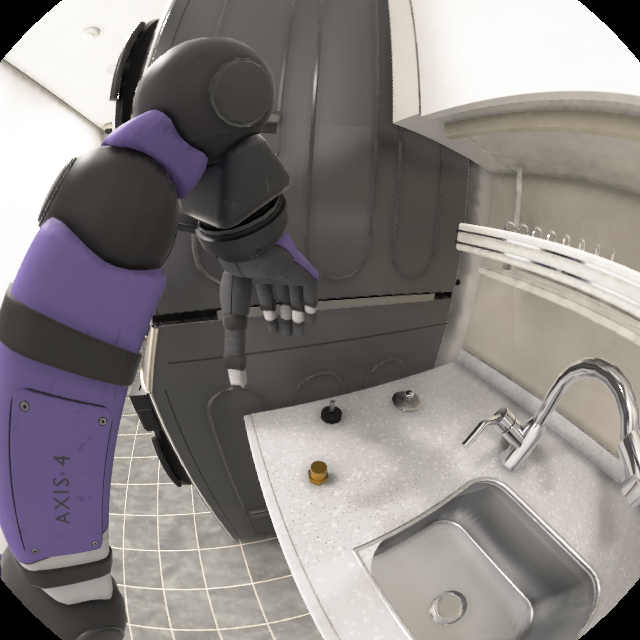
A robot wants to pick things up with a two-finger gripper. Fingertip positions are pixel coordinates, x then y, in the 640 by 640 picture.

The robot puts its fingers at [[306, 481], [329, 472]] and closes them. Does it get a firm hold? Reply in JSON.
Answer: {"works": true}

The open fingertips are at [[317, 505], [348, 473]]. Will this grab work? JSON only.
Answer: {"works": false, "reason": "misses"}

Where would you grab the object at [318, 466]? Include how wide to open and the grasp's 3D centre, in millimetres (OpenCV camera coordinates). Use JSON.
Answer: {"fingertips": [[301, 475], [335, 477]], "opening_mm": 50, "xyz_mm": [-3, 229, 312]}

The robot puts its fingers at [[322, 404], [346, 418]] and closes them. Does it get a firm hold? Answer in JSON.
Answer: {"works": true}

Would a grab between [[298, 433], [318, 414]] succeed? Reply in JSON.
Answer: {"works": false, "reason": "misses"}

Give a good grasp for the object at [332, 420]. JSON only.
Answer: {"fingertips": [[315, 412], [347, 415]]}

